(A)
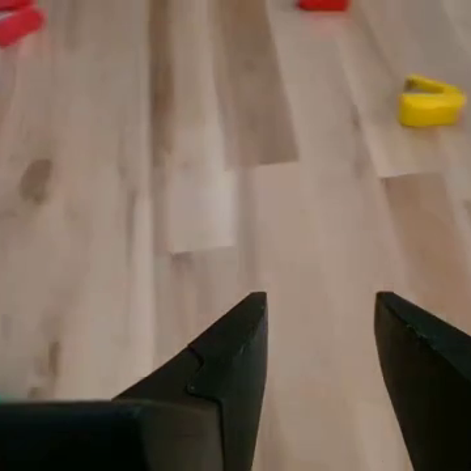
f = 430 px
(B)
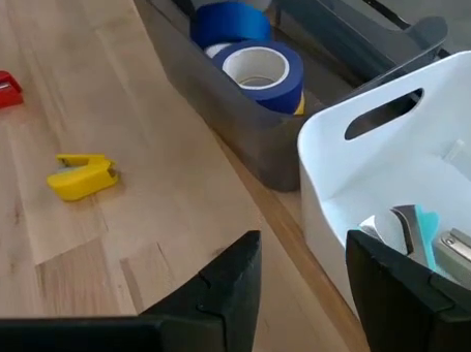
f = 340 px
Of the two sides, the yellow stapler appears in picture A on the right.
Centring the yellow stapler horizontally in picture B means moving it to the right.
